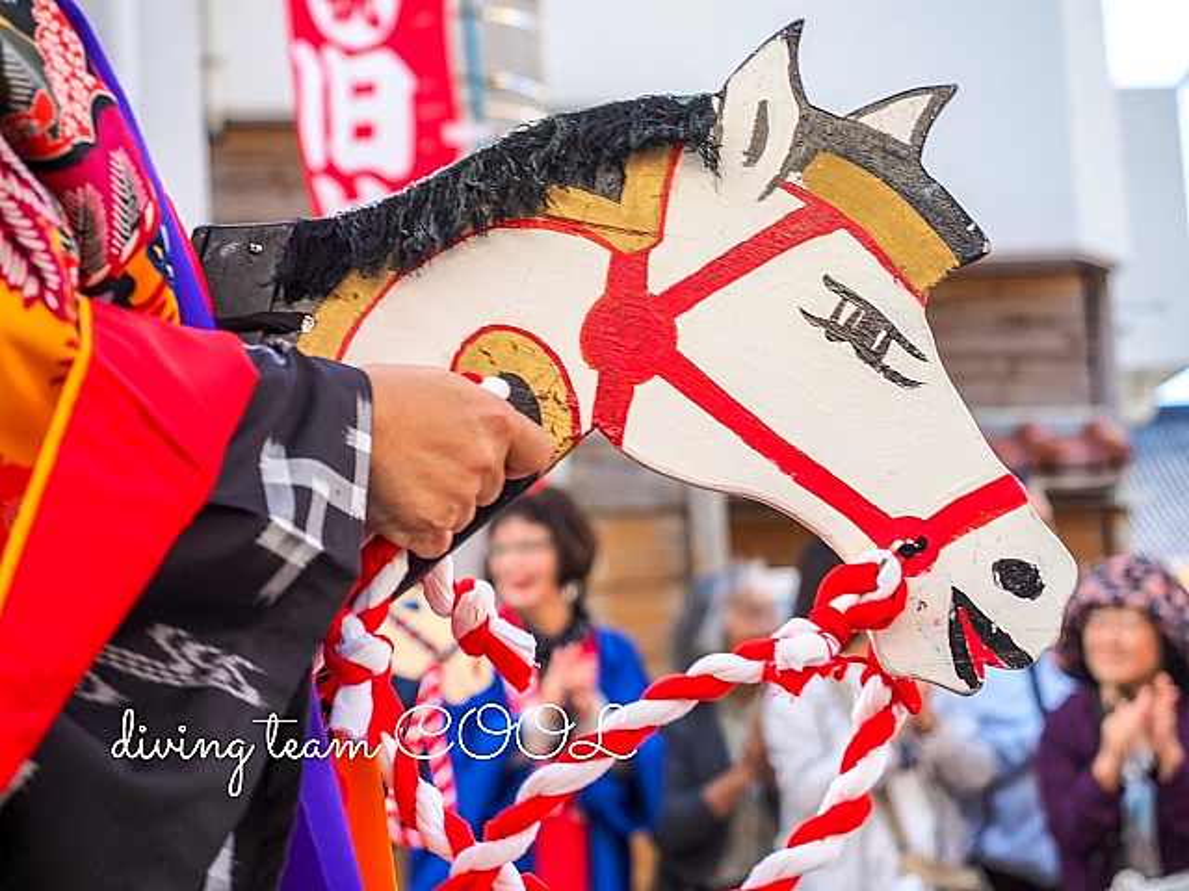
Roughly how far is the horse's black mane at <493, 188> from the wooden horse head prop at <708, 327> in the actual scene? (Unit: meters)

roughly 0.124 m

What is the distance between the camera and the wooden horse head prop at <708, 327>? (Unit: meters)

roughly 1.092 m

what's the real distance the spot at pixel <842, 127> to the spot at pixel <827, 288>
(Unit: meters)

roughly 0.079 m

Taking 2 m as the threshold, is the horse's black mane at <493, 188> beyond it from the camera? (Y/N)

N

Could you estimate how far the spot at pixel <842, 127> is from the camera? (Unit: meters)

roughly 1.096 m

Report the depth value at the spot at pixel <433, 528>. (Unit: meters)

roughly 0.966 m

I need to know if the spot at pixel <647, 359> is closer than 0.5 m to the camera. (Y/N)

N

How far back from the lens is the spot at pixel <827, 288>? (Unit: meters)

roughly 1.092 m

